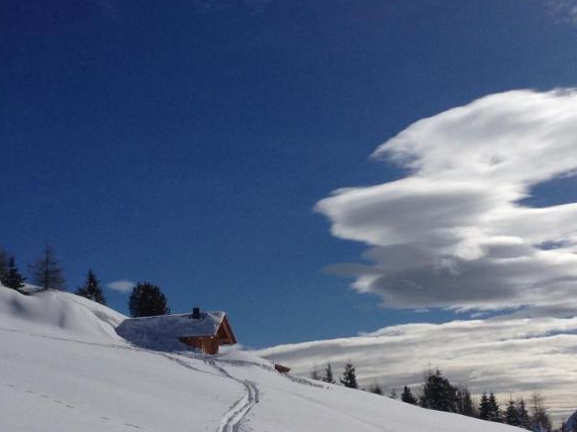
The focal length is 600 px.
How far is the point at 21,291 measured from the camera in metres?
72.7

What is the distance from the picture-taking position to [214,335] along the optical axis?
5645 centimetres

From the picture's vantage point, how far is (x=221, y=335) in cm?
5960

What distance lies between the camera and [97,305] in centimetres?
8016

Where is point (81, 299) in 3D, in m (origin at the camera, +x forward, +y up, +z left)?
(76.89, -10.67, 24.76)

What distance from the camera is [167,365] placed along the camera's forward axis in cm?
3081

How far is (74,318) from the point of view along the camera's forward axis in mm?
63576

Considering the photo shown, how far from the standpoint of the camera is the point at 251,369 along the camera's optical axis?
118 ft

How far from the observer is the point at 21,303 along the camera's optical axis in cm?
6229

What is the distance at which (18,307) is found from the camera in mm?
61179

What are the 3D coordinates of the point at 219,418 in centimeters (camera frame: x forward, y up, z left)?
(1895, -650, 216)
